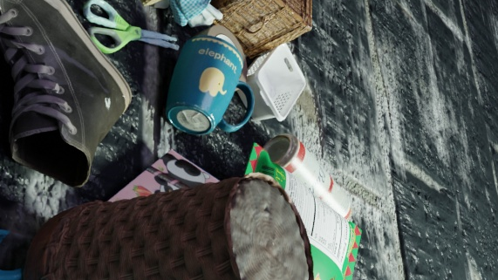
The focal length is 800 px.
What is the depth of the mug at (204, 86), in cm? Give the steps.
Edges: (209, 27), (209, 133)
Actual span ≈ 13.2 cm
Apparent span = 133 − 27 = 106 px
Distance from the camera = focal length × actual span / apparent span = 800 × 13.2 / 106 = 99.6 cm
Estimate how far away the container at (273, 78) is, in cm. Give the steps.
Edges: (279, 45), (279, 121)
Actual span ≈ 11.2 cm
Apparent span = 121 − 45 = 76 px
Distance from the camera = focal length × actual span / apparent span = 800 × 11.2 / 76 = 117.9 cm
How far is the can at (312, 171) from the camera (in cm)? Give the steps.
Edges: (265, 142), (351, 209)
Actual span ≈ 15.7 cm
Apparent span = √((351 − 265)² + (209 − 142)²) = 109 px
Distance from the camera = focal length × actual span / apparent span = 800 × 15.7 / 109 = 115.2 cm
